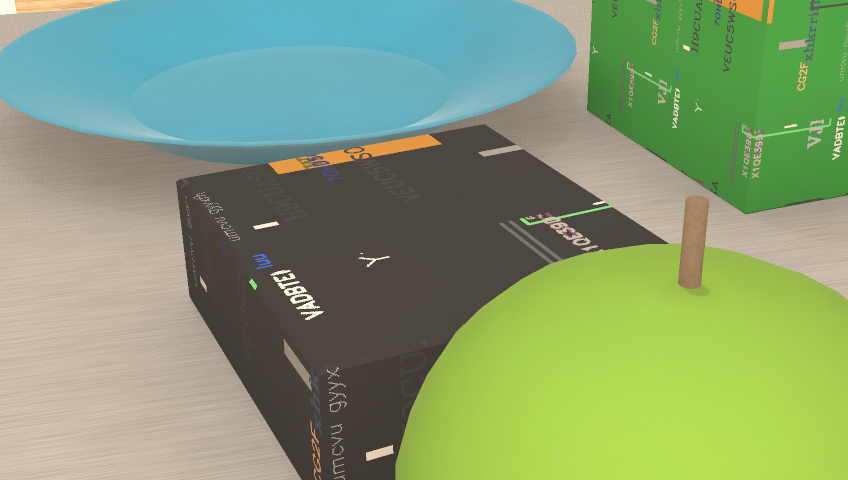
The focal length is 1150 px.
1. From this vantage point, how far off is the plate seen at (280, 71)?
Roughly 39.6 cm
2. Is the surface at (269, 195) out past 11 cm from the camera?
Yes
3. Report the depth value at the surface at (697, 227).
Roughly 12.4 cm
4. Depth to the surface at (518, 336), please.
Roughly 12.8 cm
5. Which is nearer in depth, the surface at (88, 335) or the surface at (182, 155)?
The surface at (88, 335)
